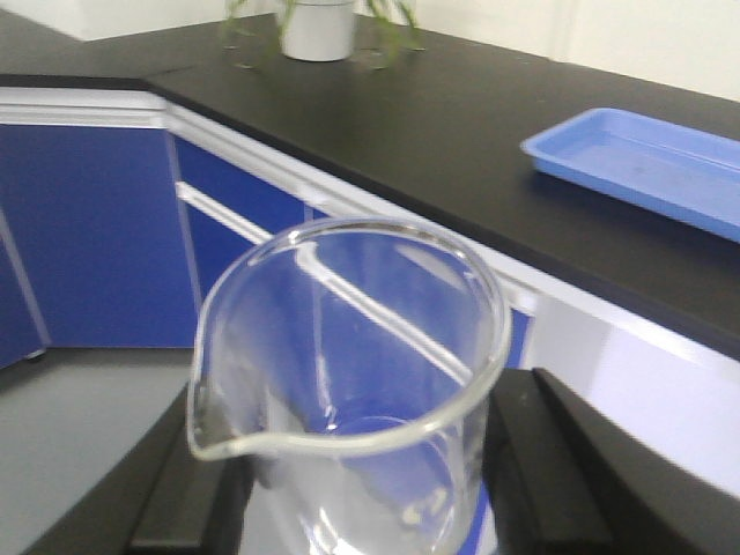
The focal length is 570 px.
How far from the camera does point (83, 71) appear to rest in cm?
105.8

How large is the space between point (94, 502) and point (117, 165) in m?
1.21

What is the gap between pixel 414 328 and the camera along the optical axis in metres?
0.13

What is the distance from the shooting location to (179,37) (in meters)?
1.29

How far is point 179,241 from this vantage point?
49.88 inches

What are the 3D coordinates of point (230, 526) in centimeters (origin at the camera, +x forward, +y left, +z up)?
(8.6, 2.1, -4.0)

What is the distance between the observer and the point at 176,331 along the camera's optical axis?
1417 mm

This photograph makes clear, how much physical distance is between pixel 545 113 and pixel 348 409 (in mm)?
906

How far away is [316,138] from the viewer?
83.9 cm

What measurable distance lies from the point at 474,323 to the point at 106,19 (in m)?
1.37

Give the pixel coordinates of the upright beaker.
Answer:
[348,360]

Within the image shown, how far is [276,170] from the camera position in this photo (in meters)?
0.92

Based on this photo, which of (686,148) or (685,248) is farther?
(686,148)

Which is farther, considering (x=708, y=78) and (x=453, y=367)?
(x=708, y=78)

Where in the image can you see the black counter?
(463, 139)

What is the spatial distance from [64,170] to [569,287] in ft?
3.37

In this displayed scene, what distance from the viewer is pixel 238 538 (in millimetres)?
92

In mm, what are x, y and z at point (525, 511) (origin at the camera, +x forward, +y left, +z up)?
(81, -22, -36)

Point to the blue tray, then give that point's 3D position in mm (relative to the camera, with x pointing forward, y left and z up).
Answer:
[648, 162], at (801, -386, 133)
